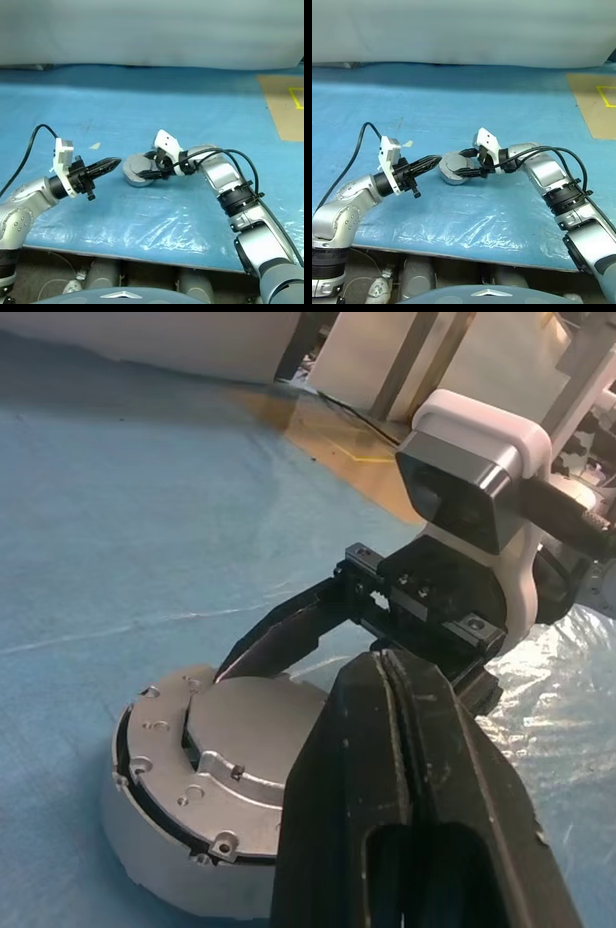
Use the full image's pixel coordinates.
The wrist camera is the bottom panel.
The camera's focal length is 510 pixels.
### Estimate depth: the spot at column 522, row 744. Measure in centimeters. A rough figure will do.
The camera is 31 cm from the spot at column 522, row 744.

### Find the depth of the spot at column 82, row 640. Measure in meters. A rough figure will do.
0.23 m or so.

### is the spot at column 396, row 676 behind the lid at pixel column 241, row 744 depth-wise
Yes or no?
No

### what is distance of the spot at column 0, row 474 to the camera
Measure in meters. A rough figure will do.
That's 0.32 m.

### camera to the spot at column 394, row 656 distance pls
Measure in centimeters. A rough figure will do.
9 cm.

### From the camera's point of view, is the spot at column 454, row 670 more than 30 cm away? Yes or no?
No

